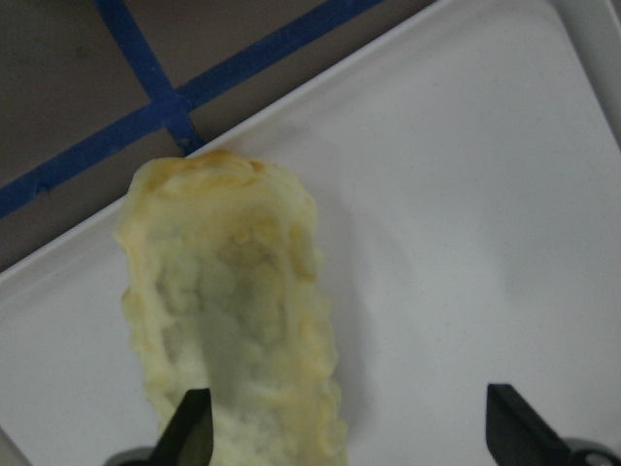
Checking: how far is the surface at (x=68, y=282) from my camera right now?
18.3 cm, roughly.
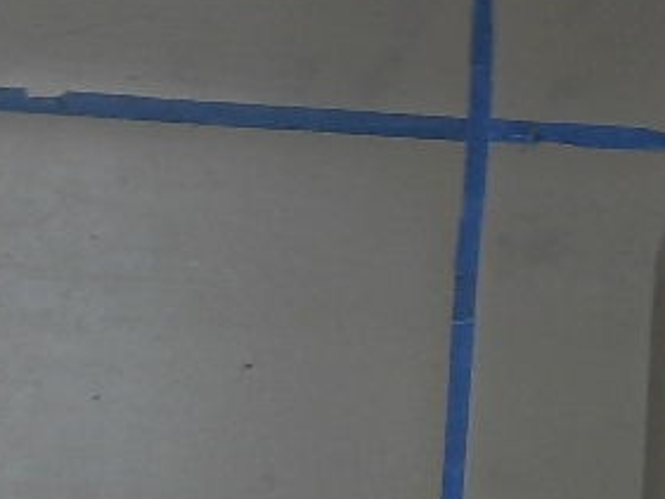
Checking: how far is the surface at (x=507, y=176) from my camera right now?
47.2 cm, roughly.
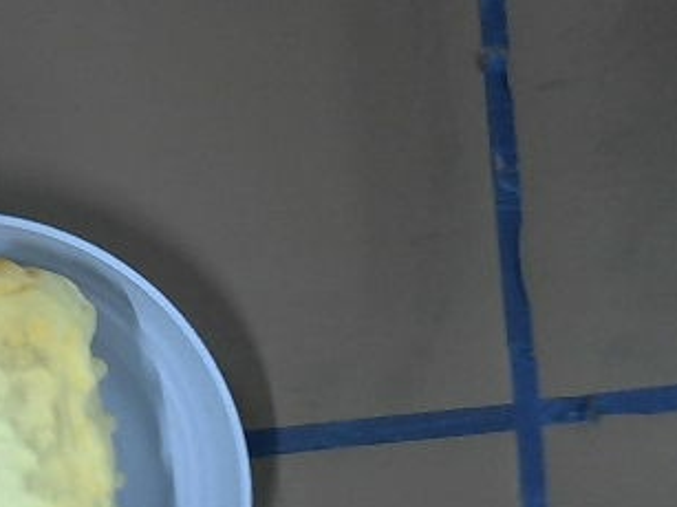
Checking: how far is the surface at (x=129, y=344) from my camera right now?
35.5 cm, roughly.
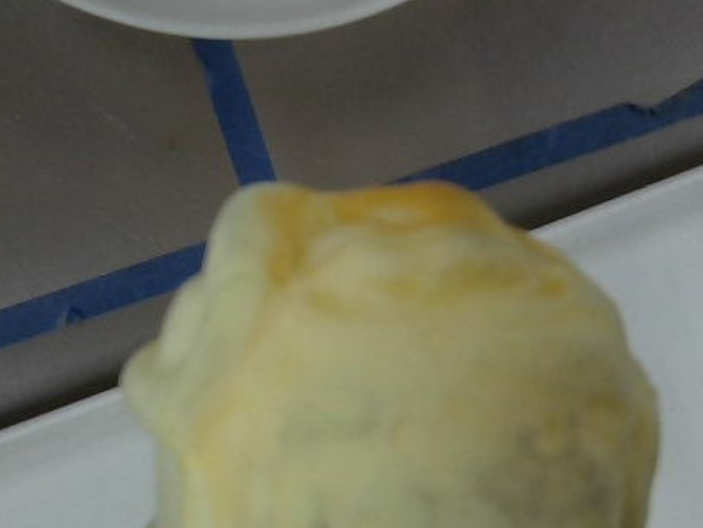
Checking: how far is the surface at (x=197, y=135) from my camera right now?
21.6 cm, roughly.
